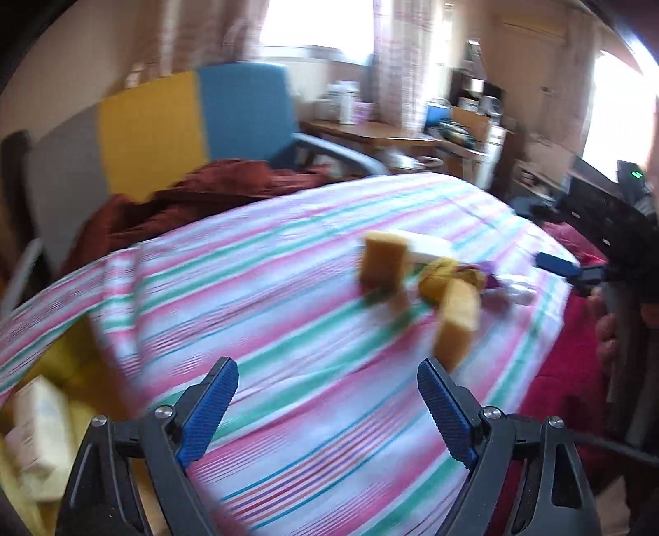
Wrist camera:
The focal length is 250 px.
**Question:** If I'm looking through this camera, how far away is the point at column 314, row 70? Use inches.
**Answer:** 39.6 inches

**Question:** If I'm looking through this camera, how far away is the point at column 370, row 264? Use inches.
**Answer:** 11.5 inches

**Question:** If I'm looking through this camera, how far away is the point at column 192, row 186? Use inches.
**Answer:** 18.4 inches

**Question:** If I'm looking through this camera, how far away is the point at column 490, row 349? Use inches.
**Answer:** 9.6 inches

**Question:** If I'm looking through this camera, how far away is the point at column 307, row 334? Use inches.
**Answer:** 10.0 inches

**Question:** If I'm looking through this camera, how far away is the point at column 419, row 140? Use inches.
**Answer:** 39.7 inches

